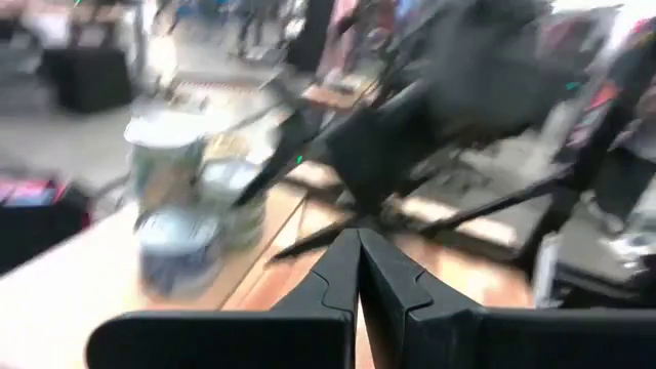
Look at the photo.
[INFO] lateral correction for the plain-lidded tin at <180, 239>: left
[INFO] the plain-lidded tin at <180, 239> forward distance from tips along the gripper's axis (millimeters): 207
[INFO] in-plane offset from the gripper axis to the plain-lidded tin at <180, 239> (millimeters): 165 to the left, then 112 down
